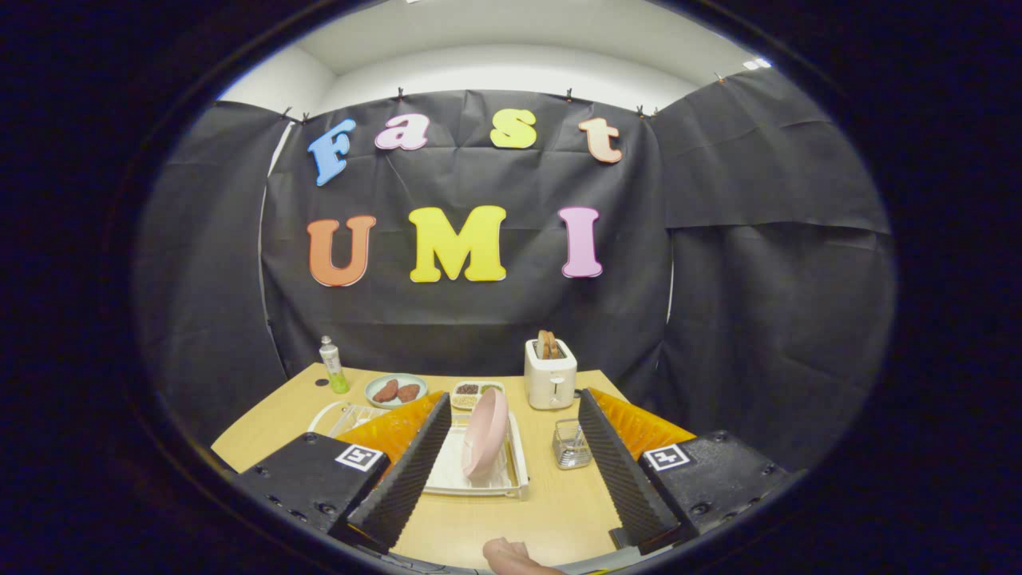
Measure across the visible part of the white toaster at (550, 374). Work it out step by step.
Physical size ≈ 13.2 cm
Opposite edges: (524, 374), (575, 374)
Size in the image = 575 - 524 = 51 px
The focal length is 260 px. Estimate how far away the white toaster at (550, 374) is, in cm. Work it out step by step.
Depth = focal length · physical size / size in the image = 260 · 13.2 / 51 = 67.3 cm
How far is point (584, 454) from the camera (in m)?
0.394
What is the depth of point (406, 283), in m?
0.875
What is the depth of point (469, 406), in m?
0.631
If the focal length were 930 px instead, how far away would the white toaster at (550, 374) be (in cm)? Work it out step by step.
Depth = focal length · physical size / size in the image = 930 · 13.2 / 51 = 240.7 cm
